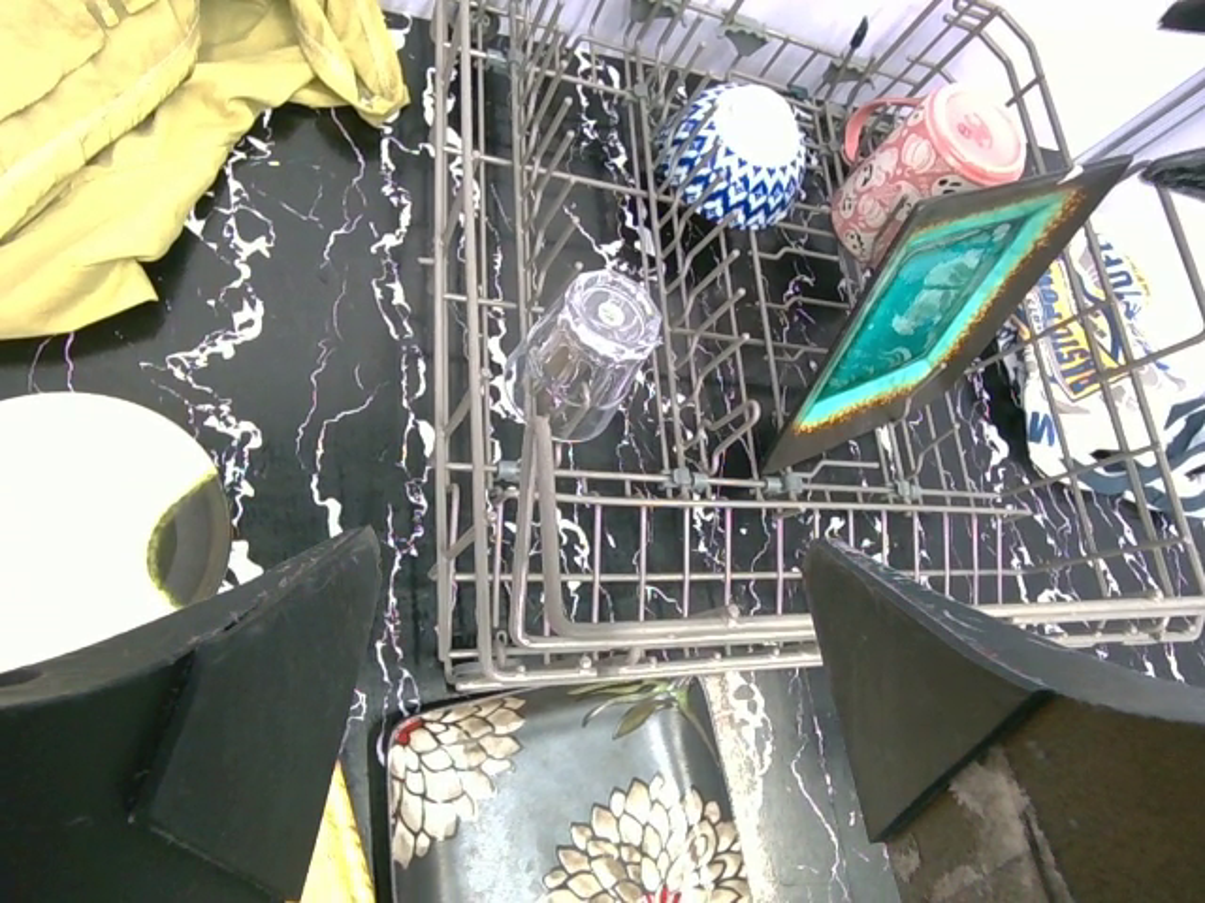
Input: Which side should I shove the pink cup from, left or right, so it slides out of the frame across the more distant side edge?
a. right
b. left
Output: a
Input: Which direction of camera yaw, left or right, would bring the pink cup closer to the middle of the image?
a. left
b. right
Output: b
